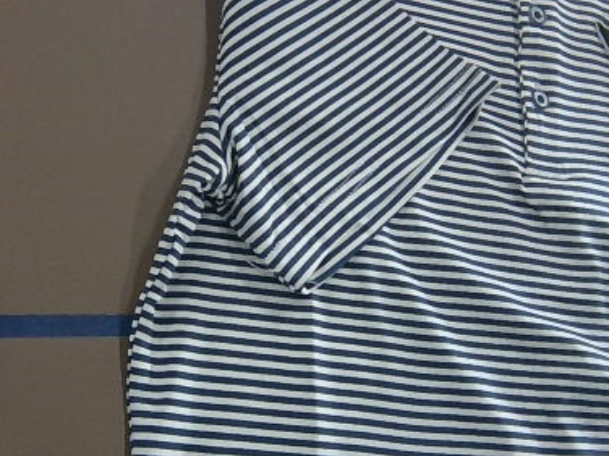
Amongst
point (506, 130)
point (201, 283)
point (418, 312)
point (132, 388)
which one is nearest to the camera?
point (132, 388)

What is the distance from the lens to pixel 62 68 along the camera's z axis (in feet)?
1.162

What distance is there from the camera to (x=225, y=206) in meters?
0.359

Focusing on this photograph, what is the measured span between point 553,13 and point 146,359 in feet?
1.011

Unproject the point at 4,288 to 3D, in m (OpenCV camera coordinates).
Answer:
(-0.130, 0.026, 0.316)

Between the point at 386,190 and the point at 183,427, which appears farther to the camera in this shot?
the point at 386,190

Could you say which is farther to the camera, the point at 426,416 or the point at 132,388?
the point at 426,416

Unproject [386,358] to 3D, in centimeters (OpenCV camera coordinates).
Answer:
(3.9, 6.3, 36.4)

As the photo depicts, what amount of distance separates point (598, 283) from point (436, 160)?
0.108 m

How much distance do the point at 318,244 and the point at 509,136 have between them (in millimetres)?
132

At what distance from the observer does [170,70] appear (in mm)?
374

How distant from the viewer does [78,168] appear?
1.126 ft

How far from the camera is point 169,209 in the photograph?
353 mm

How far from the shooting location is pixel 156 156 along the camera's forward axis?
0.359m

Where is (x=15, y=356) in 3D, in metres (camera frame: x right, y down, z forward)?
(-0.123, 0.055, 0.310)

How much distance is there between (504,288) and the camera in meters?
0.394

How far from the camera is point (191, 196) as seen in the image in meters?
0.340

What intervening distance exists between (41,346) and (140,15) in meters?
0.172

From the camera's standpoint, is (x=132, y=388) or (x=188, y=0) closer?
(x=132, y=388)

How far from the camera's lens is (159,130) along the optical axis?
363mm

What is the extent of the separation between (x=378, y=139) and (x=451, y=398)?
134 mm

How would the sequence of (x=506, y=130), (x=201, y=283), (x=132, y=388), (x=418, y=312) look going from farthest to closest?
(x=506, y=130) > (x=418, y=312) > (x=201, y=283) > (x=132, y=388)

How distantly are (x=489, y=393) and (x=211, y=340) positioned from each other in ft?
0.464
